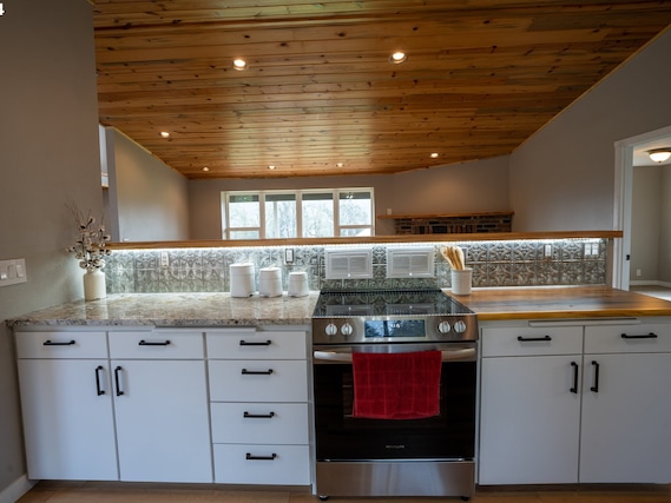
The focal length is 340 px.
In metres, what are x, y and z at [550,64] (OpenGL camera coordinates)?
(2.13, 1.87, -3.39)

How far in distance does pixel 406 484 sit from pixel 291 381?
0.72 meters

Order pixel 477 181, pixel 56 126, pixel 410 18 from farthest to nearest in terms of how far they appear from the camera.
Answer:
1. pixel 477 181
2. pixel 410 18
3. pixel 56 126

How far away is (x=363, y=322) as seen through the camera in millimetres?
1488

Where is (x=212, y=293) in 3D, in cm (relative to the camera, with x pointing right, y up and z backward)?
(-78, -27, -210)

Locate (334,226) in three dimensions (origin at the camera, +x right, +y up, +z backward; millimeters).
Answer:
(-31, 526, -7107)

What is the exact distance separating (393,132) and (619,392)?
3.95m

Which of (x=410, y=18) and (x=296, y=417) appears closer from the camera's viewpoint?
(x=296, y=417)

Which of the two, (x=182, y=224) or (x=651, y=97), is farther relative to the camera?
(x=182, y=224)

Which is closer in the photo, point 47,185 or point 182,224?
point 47,185

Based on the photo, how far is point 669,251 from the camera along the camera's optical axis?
5.85 meters

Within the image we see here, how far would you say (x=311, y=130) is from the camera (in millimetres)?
4552

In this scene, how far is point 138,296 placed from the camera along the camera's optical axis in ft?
6.77

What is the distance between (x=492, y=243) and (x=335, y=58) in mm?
2201

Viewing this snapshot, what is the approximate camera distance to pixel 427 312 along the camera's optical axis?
1581 mm

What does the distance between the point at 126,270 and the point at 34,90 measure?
1.08 m

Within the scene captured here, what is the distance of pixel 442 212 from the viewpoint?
6.39 meters

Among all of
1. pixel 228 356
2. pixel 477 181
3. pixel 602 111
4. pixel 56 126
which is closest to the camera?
pixel 228 356

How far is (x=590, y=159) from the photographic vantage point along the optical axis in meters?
3.96

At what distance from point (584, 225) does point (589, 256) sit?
8.09 ft

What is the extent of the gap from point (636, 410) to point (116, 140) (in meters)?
5.73

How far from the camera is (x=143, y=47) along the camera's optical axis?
9.23ft

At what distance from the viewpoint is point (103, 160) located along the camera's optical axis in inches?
189
